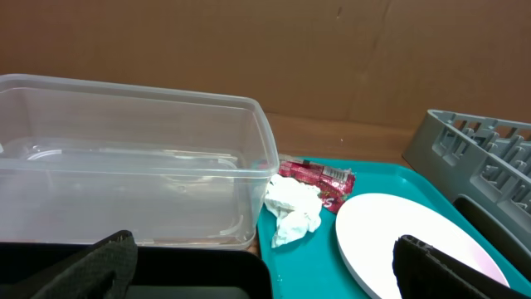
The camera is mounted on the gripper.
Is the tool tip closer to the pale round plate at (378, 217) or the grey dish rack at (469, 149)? I'd say the pale round plate.
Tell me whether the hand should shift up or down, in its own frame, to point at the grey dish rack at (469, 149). In the gripper's own frame, the vertical direction toward the grey dish rack at (469, 149) is down.
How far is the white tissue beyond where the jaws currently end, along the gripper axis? I'd say 188 millimetres.
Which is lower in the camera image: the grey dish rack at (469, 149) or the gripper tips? In the camera image, the gripper tips appear lower than the grey dish rack at (469, 149).
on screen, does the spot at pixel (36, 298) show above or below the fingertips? In the picture, the spot at pixel (36, 298) is below the fingertips.
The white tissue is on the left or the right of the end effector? It's right for the white tissue.
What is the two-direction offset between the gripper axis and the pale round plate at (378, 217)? You'd move 153 millimetres to the right and 170 millimetres down.
